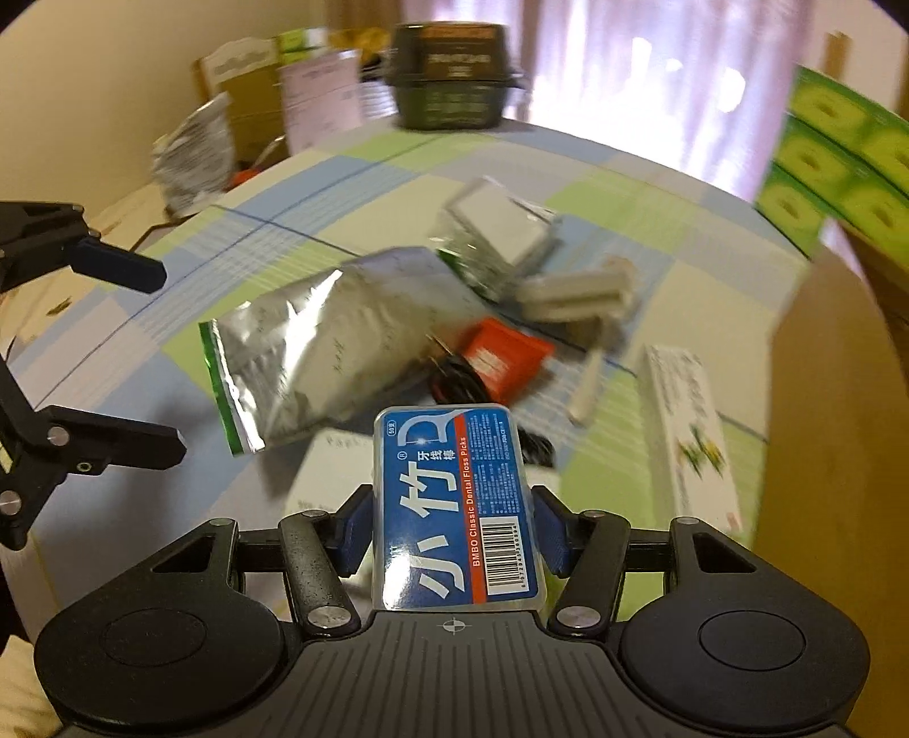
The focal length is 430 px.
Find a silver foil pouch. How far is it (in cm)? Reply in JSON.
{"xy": [304, 357], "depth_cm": 19.9}
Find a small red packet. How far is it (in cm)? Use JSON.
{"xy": [506, 357], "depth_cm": 24.0}
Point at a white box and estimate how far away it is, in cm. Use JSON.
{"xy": [686, 444], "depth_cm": 19.9}
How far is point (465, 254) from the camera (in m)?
0.265
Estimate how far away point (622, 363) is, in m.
0.270
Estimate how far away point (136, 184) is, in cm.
118.6
